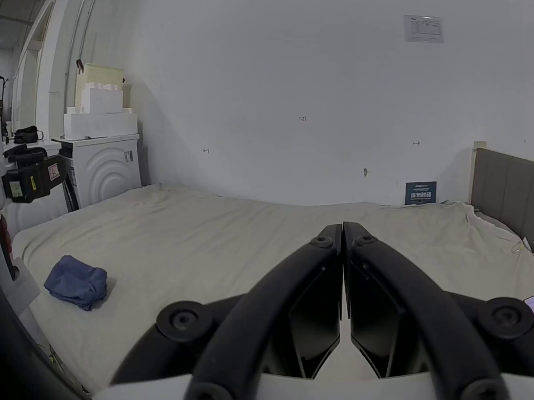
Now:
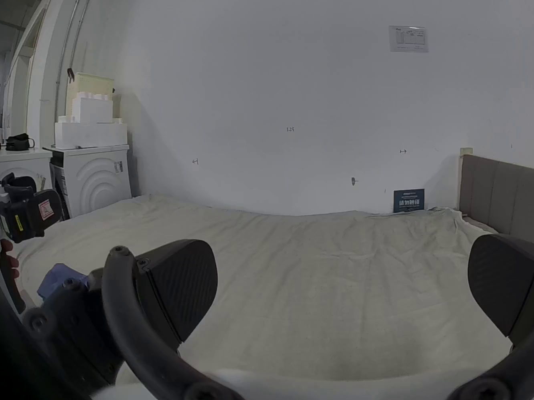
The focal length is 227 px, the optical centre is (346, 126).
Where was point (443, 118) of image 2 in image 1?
[457, 111]
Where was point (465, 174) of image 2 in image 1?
[478, 168]
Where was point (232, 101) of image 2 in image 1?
[242, 87]
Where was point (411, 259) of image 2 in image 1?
[427, 253]
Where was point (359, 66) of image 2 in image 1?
[375, 55]
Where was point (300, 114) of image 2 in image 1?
[313, 102]
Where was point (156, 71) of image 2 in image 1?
[161, 56]
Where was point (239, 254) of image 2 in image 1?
[253, 248]
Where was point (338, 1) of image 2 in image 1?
out of view
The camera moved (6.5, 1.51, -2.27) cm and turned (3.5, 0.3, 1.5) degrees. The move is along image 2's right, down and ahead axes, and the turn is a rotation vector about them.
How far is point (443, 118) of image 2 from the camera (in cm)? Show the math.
Same point in image 1: (457, 111)
Lens distortion: too large to triangulate
Estimated depth ≈ 119.5 cm
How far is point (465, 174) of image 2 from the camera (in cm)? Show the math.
Same point in image 1: (478, 168)
Lens distortion: too large to triangulate
Estimated depth ≈ 103.4 cm
